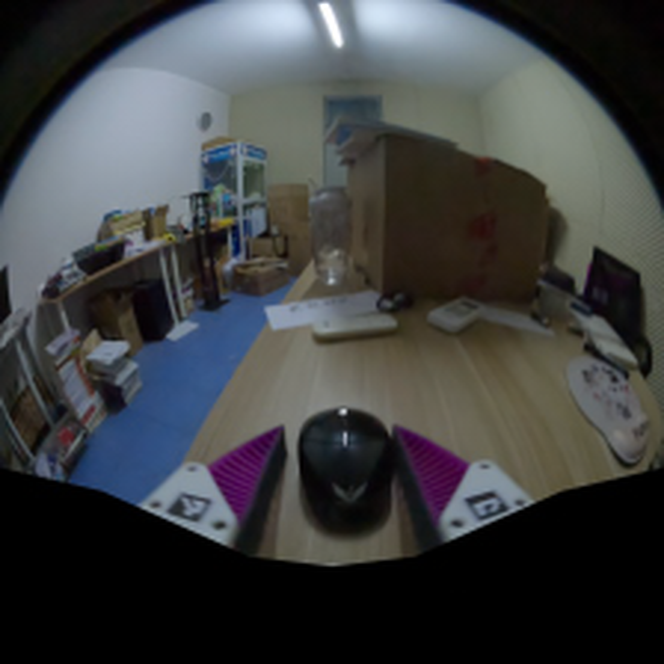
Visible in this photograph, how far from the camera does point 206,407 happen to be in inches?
46.12

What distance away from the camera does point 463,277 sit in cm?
47.0

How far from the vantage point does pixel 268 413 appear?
23.5 cm

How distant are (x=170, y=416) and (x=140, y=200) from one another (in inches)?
86.18

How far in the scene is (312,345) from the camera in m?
0.348

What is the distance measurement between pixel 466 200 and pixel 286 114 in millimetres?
4042

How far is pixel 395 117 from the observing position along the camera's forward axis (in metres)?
2.689

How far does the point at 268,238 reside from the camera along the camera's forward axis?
290.8cm

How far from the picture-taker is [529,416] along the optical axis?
0.671 feet

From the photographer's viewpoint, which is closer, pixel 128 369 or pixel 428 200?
pixel 428 200

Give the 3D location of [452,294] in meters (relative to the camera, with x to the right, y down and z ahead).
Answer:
(0.245, -0.074, 0.489)

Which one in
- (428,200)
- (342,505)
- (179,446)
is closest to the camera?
(342,505)

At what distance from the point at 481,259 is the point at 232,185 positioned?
10.940 feet

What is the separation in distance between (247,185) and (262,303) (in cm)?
197.6

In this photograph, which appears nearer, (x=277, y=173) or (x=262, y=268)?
(x=262, y=268)

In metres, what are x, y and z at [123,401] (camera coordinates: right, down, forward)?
(-1.201, 0.404, 1.067)

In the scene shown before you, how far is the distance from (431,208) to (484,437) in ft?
1.266

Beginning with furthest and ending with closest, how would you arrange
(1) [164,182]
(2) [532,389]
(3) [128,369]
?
(1) [164,182]
(3) [128,369]
(2) [532,389]

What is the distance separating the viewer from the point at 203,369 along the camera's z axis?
1.468 m

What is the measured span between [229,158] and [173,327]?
2.305 meters

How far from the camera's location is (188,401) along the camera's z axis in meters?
1.196

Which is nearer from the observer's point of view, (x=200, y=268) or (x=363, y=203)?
(x=363, y=203)

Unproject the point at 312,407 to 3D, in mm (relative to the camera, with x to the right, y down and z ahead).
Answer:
(-19, 73, 243)
